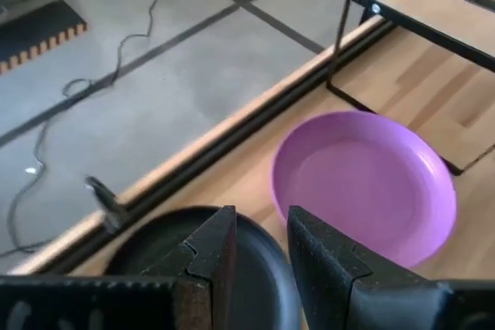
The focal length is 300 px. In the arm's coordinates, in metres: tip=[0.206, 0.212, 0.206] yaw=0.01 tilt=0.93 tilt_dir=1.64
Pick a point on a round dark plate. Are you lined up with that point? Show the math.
Round dark plate: pixel (266, 307)
Going straight down, the gripper lands at: (267, 306)
Offset right in the picture ≈ -0.001 m
Offset up in the picture ≈ -0.001 m
Picture right, in the arm's axes = (cos(yaw), sin(yaw)) = (cos(0.01), sin(0.01)) = (1.000, 0.010)
Picture up, in the arm's axes = (-sin(yaw), cos(yaw)) = (-0.010, 1.000)
Move = offset right * picture right + offset up * picture up = -0.001 * (1.000, 0.010) + (-0.001) * (-0.010, 1.000) = (-0.001, -0.001) m
New position = tip + move = (0.206, 0.212) + (-0.001, -0.001) = (0.205, 0.211) m
Length of the move = sqrt((-0.001)^2 + (-0.001)^2) = 0.001 m
Lined up (within 0.02 m)? 0.001 < 0.02, so yes
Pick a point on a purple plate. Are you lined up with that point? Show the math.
Purple plate: pixel (359, 170)
Going straight down, the gripper lands at: (267, 306)
Offset right in the picture ≈ 0.120 m
Offset up in the picture ≈ 0.150 m
Picture right, in the arm's axes = (cos(yaw), sin(yaw)) = (cos(0.01), sin(0.01)) = (1.000, 0.010)
Picture up, in the arm's axes = (-sin(yaw), cos(yaw)) = (-0.010, 1.000)
Move = offset right * picture right + offset up * picture up = 0.120 * (1.000, 0.010) + 0.150 * (-0.010, 1.000) = (0.118, 0.151) m
New position = tip + move = (0.206, 0.212) + (0.118, 0.151) = (0.324, 0.363) m
Length of the move = sqrt(0.118^2 + 0.151^2) = 0.192 m
Lined up (within 0.02 m)? 0.192 >= 0.02, so no
